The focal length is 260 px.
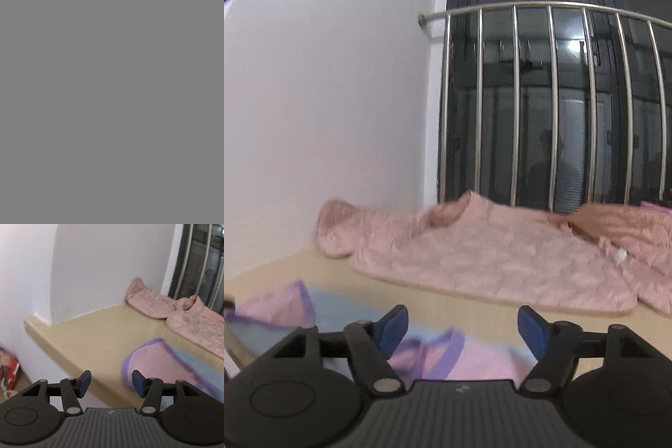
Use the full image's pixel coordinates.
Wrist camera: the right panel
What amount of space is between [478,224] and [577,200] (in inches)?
14.54

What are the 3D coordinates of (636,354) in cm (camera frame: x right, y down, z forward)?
(5.9, 4.0, 5.7)

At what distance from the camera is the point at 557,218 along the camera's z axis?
775 millimetres

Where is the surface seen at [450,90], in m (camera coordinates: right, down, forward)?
(0.004, -0.534, 0.923)

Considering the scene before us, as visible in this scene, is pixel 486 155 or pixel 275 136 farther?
pixel 486 155

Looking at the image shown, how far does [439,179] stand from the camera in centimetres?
107.4

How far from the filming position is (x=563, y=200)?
33.24 inches

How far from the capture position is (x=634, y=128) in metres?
0.663

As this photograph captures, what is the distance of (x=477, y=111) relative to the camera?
856mm

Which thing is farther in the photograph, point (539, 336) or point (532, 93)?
point (532, 93)

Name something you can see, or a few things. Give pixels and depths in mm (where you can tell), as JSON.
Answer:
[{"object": "window bars", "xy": [592, 111]}, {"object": "pink quilted garment", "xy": [499, 256], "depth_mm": 509}]

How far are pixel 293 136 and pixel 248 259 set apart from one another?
297 millimetres

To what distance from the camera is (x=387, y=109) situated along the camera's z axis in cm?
81.8

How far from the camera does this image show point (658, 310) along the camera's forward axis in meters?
0.271

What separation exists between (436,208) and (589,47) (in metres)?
0.840

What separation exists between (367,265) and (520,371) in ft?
1.086

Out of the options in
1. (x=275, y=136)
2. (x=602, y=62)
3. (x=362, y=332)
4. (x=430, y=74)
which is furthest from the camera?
(x=430, y=74)

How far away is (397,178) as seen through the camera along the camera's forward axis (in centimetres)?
92.8
